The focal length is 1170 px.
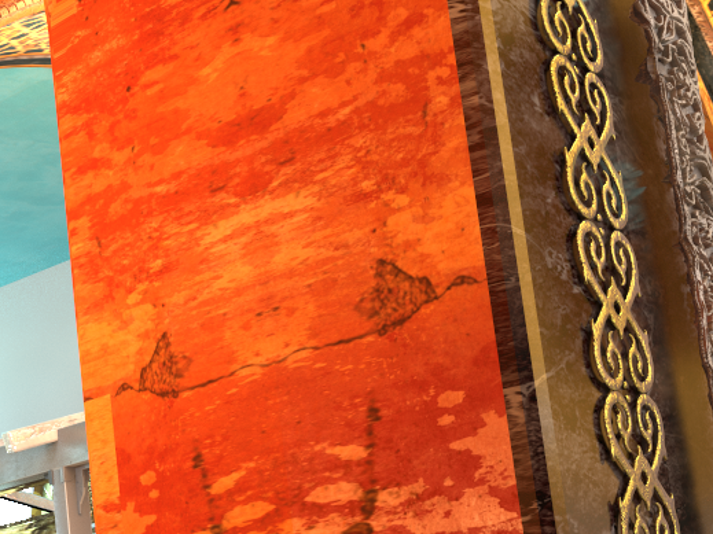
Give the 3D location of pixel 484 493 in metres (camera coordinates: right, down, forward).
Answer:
(0.22, 0.39, 2.00)

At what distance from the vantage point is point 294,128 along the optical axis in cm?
241

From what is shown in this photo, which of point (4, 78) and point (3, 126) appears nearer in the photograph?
point (4, 78)

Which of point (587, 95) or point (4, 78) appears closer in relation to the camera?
point (587, 95)

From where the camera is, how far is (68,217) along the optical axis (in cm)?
282

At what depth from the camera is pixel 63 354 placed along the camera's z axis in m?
10.8

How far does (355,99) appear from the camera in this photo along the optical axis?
2317 mm

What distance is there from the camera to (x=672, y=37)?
2.60 metres

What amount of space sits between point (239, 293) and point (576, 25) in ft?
2.88

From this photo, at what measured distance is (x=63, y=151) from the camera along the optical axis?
2.85 metres

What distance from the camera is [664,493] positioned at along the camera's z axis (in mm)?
2227

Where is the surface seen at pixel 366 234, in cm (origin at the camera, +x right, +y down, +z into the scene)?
(2, -6, 226)

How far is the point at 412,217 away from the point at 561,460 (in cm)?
53

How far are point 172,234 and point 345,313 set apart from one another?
504mm

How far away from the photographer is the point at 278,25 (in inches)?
97.3

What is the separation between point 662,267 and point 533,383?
26.4 inches

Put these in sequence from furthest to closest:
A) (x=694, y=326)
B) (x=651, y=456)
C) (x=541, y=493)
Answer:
(x=694, y=326)
(x=651, y=456)
(x=541, y=493)

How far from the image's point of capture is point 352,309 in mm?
2251

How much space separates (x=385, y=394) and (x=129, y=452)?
68cm

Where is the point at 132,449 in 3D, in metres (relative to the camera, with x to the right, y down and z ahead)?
(-0.45, 0.39, 2.58)

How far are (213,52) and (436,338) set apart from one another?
841 mm

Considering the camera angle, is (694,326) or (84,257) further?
(84,257)

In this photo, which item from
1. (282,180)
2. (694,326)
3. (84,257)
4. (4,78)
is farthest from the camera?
(4,78)
